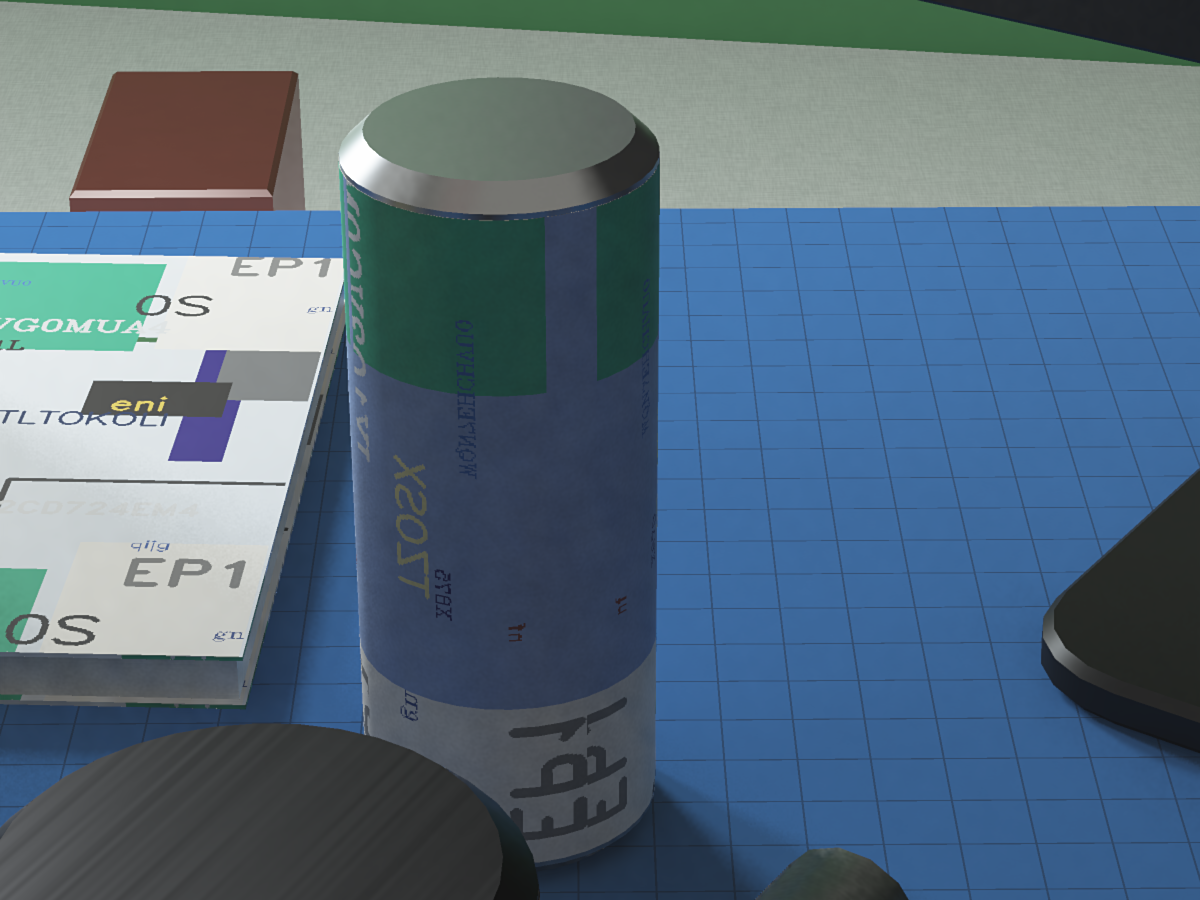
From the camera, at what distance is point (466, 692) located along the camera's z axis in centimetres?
53.3

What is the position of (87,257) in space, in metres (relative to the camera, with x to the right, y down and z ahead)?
(-0.125, -0.047, 0.759)

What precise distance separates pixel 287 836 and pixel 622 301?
172 millimetres

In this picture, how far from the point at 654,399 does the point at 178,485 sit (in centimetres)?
16.3

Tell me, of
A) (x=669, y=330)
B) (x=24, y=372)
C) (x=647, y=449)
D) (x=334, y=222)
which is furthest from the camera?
(x=334, y=222)

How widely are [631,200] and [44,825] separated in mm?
180

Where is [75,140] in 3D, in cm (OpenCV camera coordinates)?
(-54.2, -32.0, 321.1)

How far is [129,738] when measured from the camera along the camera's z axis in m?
0.59

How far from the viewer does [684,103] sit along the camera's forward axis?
3298 mm

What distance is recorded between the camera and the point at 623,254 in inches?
19.82

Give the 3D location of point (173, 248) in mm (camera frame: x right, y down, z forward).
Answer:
(-109, -51, 793)

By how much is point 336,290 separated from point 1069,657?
22.3 cm

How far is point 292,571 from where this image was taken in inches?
25.54

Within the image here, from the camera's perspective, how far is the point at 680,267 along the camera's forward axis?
78.2cm

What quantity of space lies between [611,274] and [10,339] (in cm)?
25.7

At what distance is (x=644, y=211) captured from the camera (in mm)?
506

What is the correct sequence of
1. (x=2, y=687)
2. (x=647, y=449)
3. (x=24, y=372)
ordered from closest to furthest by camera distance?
1. (x=647, y=449)
2. (x=2, y=687)
3. (x=24, y=372)

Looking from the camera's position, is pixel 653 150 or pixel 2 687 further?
pixel 2 687

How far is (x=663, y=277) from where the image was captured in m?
0.78

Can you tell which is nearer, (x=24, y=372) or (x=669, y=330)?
(x=24, y=372)

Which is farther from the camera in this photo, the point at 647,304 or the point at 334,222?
the point at 334,222

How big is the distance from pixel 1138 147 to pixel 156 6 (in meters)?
1.14

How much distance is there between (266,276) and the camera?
74.9cm
